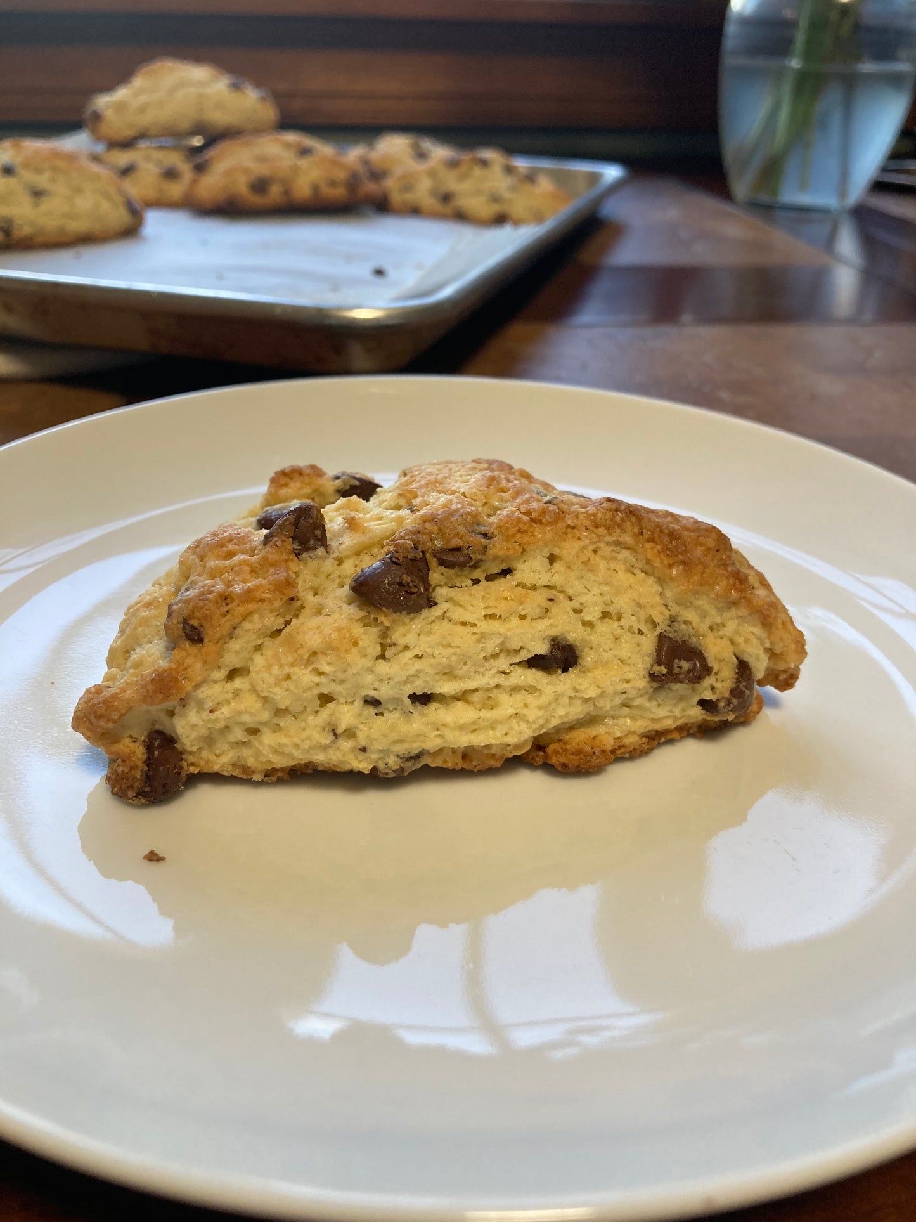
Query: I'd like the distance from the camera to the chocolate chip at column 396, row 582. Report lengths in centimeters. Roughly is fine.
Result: It's roughly 19 cm from the lens.
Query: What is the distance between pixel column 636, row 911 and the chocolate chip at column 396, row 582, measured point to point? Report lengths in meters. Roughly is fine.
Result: Just about 0.06 m.
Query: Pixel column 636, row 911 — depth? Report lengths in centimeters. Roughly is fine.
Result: 17 cm.
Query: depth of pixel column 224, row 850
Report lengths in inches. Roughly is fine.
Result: It's 7 in away.
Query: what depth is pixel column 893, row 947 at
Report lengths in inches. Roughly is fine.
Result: 7 in or so.
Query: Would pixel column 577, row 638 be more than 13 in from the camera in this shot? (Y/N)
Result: N
